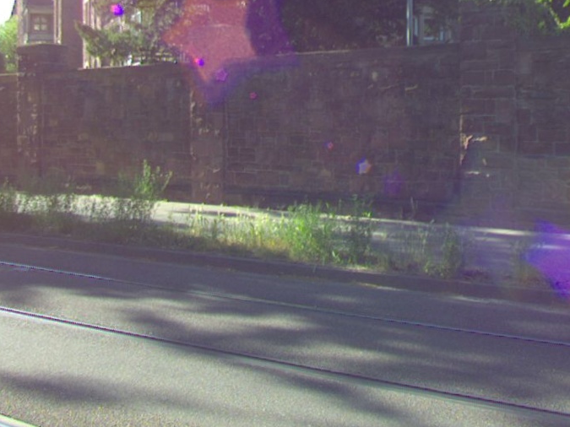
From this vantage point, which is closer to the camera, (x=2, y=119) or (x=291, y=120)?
(x=291, y=120)

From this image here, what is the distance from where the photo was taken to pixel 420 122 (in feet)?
36.3

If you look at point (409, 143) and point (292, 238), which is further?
point (409, 143)

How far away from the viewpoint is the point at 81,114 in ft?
50.2

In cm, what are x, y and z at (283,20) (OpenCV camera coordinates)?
(-3, -438, 1934)

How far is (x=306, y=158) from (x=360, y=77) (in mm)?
1450

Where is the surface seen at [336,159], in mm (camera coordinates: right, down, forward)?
(733, -743, 11955)

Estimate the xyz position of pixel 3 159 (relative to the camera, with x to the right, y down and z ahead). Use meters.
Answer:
(-5.66, -1.06, 16.94)

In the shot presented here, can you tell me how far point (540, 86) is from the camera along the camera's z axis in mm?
10040

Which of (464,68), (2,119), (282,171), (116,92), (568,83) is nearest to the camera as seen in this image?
(568,83)

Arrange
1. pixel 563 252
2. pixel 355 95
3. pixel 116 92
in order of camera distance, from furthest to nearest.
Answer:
pixel 116 92 > pixel 355 95 > pixel 563 252

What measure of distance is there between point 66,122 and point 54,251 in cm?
603

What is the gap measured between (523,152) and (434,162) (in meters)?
1.21

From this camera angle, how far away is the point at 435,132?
1094cm

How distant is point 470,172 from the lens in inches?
418

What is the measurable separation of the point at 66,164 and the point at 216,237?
720cm

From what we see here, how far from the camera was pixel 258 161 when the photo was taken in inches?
506

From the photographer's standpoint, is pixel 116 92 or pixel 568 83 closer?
pixel 568 83

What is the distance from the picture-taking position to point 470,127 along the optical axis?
1051 cm

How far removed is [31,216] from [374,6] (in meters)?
10.4

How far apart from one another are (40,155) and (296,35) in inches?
248

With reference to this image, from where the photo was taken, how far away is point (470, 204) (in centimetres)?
1065

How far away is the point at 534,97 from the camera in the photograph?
1006 cm
